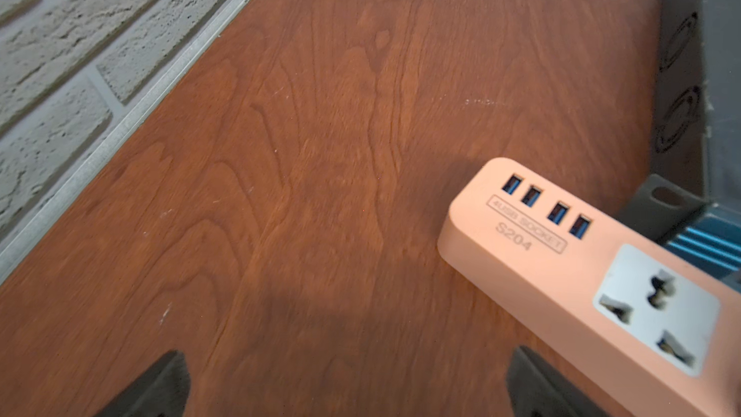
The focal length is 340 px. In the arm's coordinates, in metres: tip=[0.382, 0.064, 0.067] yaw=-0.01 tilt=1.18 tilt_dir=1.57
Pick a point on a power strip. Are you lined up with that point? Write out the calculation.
Power strip: pixel (654, 329)
Going straight down, the gripper lands at: (359, 393)
Error right in the image: about 0.106 m
Error up in the image: about 0.011 m
Image right, in the arm's axes = (cos(yaw), sin(yaw)) = (cos(-0.01), sin(-0.01)) = (1.000, -0.010)
Image up, in the arm's axes = (-sin(yaw), cos(yaw)) = (0.010, 1.000)
Move = error right * image right + error up * image up = 0.106 * (1.000, -0.010) + 0.011 * (0.010, 1.000) = (0.106, 0.010) m
Target = tip + move = (0.382, 0.064) + (0.106, 0.010) = (0.488, 0.074) m
Length of the move = sqrt(0.106^2 + 0.010^2) = 0.106 m
Lined up (within 0.02 m)? 0.106 >= 0.02, so no
